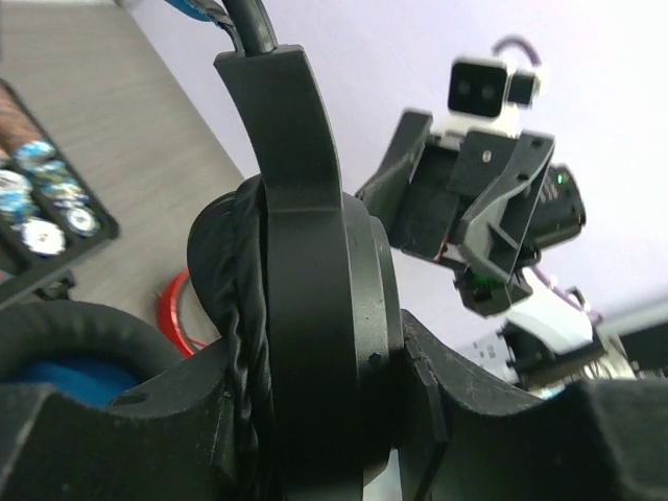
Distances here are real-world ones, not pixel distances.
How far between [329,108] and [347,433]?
80.7 cm

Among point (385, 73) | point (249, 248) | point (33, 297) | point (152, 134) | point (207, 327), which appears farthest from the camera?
point (385, 73)

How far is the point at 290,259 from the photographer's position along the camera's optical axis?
9.8 cm

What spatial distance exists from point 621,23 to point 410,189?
0.577 m

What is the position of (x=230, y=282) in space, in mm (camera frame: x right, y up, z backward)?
(-24, -7, -104)

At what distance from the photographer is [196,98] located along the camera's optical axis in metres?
0.877

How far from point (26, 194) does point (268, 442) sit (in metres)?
0.472

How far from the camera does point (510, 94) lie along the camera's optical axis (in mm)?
325

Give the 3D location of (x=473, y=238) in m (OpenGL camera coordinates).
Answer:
(0.075, 0.006, -0.241)

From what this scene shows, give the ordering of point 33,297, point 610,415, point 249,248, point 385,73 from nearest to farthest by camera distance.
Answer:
point 610,415 → point 249,248 → point 33,297 → point 385,73

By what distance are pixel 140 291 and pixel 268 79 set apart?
547mm

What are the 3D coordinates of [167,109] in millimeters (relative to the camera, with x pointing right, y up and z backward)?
(-291, 247, -789)

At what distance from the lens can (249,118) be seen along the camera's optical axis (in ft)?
0.315

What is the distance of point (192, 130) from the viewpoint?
2.709 ft

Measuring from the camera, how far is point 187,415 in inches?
2.39

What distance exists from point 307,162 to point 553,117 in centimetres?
76.0

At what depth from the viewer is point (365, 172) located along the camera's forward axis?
2.875ft

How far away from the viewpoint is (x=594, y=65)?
69.1 cm

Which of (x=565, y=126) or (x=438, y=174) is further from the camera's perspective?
(x=565, y=126)

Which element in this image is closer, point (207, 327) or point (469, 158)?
point (469, 158)

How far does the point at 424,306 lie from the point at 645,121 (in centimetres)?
52.3

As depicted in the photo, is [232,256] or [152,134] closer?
[232,256]

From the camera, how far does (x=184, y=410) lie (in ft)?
0.203
